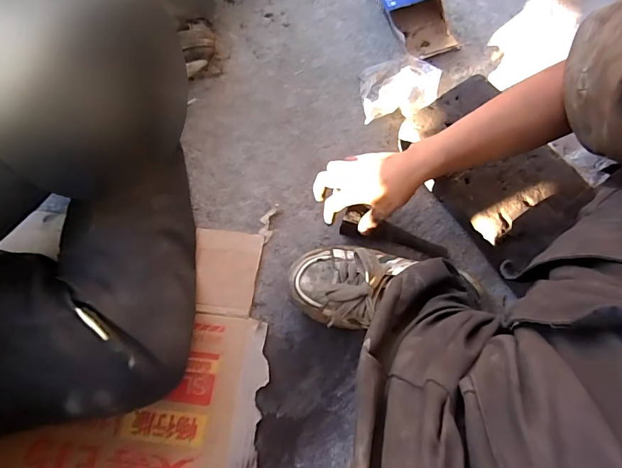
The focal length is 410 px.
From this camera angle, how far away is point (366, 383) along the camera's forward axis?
26.6 centimetres

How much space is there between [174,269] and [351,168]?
27.4 cm

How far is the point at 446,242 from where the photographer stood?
58.8cm

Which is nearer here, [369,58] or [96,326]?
[96,326]

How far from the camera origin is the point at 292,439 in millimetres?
565

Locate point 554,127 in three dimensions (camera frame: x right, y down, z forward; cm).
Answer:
(25.7, -11.2, 38.9)

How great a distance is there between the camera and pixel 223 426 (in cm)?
57.2

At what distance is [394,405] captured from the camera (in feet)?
0.77

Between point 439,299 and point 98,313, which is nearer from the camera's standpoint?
point 439,299

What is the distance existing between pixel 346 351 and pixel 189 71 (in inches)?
19.48

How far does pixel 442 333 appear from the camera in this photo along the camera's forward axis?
0.26 meters

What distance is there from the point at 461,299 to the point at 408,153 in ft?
0.60

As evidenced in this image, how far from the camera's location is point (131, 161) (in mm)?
597

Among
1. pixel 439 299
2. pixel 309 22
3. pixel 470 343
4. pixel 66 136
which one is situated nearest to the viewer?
pixel 470 343

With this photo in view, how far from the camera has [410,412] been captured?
222 mm

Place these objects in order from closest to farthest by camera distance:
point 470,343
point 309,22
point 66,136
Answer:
point 470,343 < point 66,136 < point 309,22

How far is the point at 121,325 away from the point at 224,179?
0.26 meters

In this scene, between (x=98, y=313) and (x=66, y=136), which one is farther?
(x=66, y=136)

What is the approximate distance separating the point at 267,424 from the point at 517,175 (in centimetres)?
46.1

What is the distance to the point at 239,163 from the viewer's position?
0.67 m

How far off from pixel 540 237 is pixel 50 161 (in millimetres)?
612

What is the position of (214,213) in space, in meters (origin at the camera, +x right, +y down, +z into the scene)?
(-0.142, -0.036, 0.649)

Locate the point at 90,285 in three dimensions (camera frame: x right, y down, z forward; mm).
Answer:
(-250, 56, 519)
